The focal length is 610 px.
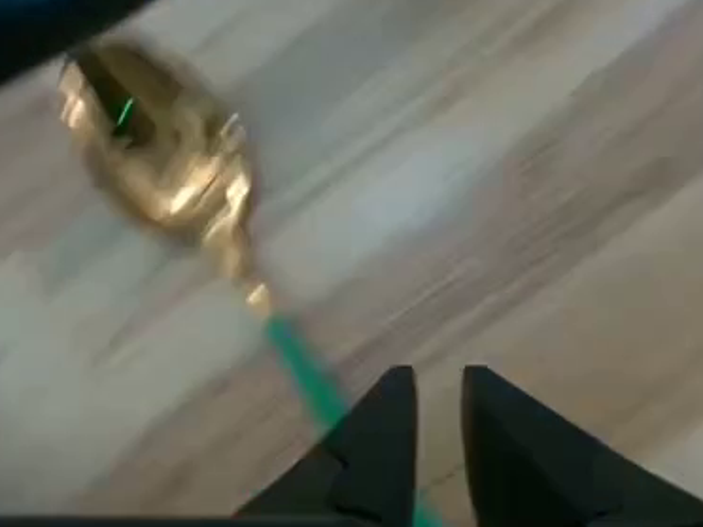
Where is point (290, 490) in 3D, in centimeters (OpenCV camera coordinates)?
(-0.6, 2.4, 6.3)

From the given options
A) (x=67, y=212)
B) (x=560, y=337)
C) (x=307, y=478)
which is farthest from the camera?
(x=67, y=212)

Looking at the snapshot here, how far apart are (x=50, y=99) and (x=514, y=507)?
154 mm

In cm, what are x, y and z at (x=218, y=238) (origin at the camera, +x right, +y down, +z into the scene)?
(-3.3, -0.6, 15.5)

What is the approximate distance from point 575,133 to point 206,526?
134 millimetres

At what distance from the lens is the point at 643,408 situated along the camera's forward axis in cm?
13.4

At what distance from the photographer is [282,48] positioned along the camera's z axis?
0.523 feet

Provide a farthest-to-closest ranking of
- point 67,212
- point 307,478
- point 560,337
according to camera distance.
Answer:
1. point 67,212
2. point 560,337
3. point 307,478

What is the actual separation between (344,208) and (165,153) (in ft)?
0.15

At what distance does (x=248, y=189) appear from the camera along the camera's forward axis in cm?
15.5

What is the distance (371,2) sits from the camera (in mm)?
157

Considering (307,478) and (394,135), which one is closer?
(307,478)

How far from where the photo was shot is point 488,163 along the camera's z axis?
0.483 feet

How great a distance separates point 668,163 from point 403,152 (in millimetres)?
63

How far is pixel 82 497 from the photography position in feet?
0.49

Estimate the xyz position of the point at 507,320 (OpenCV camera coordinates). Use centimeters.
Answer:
(3.7, 1.3, 14.1)

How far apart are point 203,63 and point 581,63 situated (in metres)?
0.10

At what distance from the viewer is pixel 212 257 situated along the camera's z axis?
0.15 metres

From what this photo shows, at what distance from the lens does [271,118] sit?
0.16 m

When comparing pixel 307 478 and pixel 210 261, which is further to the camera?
pixel 210 261

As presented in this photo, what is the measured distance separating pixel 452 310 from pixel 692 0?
0.311 ft

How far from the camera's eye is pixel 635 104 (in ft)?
0.47

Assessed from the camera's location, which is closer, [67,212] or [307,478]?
[307,478]
